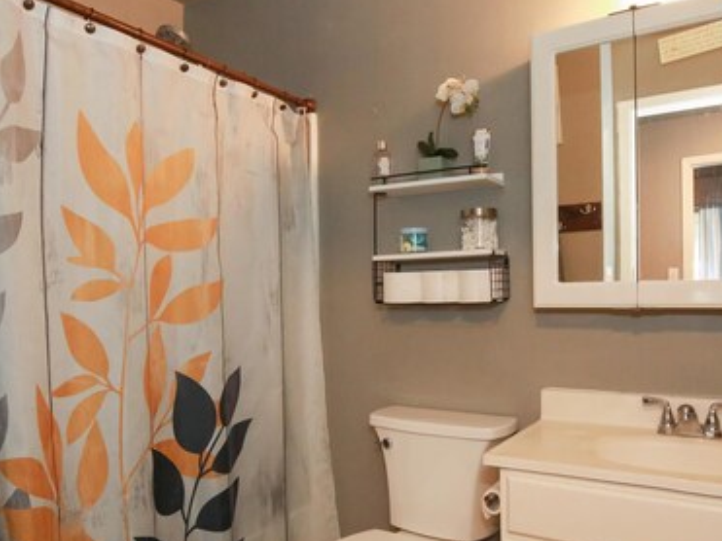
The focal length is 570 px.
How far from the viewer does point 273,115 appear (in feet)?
6.71

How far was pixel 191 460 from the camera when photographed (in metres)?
1.70

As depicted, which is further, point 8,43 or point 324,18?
point 324,18

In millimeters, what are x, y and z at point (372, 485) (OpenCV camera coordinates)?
(45, 783, 2046)

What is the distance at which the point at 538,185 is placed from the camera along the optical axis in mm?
1703

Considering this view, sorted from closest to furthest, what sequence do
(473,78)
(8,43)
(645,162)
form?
(8,43) < (645,162) < (473,78)

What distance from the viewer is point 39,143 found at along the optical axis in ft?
4.56

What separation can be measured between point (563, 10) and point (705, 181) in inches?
25.8

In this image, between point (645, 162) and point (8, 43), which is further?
point (645, 162)

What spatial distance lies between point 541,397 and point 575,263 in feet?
1.35

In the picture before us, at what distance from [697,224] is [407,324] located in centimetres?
92

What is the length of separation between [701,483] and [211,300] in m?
1.35

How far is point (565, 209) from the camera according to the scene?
168cm

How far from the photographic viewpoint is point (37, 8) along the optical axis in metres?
1.41

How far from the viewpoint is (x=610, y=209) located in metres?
1.62

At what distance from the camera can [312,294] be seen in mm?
2143

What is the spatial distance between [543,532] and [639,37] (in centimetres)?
131

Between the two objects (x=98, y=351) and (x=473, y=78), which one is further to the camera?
(x=473, y=78)

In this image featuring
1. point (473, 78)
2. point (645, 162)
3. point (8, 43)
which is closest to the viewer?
point (8, 43)

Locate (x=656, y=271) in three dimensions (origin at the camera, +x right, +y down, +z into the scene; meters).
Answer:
(0.80, 0.00, 1.54)

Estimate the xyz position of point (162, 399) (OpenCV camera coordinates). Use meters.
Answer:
(-0.56, 0.37, 1.63)

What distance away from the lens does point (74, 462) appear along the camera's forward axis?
1.41 m

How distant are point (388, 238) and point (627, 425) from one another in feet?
3.19
